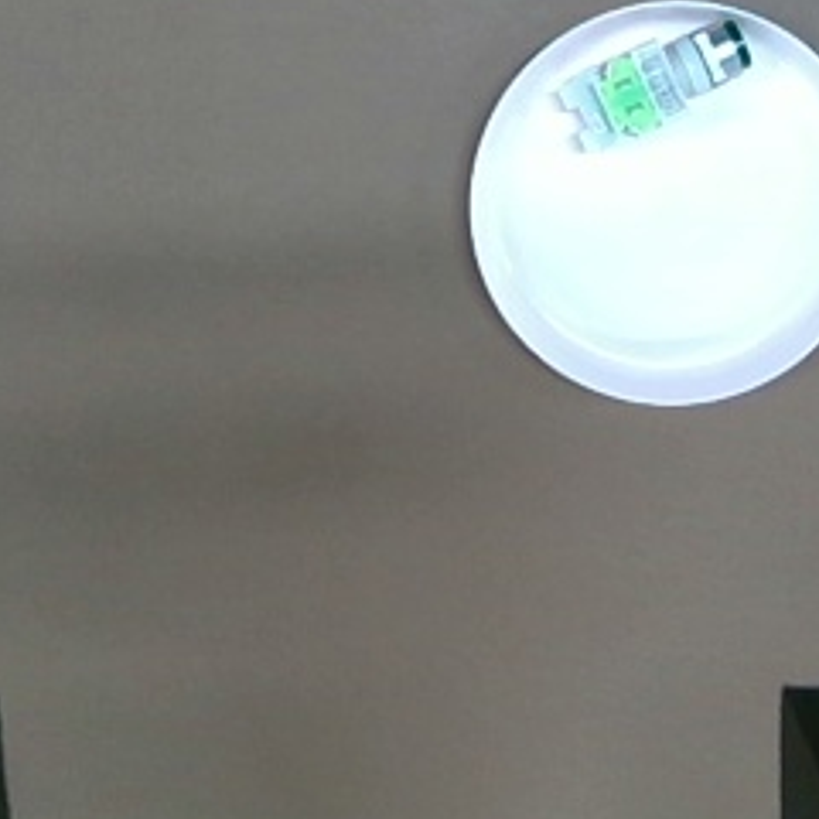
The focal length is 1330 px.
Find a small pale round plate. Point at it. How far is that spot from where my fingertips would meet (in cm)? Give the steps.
Where the fingertips would meet: at (391, 714), depth ≈ 16.4 cm
Small pale round plate: at (670, 264), depth ≈ 61.7 cm
Ahead = object depth - fingertip depth = 61.7 - 16.4 = 45.3 cm
Right of the fingertips ≈ 10.0 cm
Down from the fingertips ≈ -4.6 cm
Total distance = √(ahead² + right² + down²) = √(45.3² + 10.0² + (-4.6)²) = 46.6 cm
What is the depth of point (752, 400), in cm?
62.7
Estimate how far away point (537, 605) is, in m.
0.64
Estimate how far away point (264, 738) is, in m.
0.66
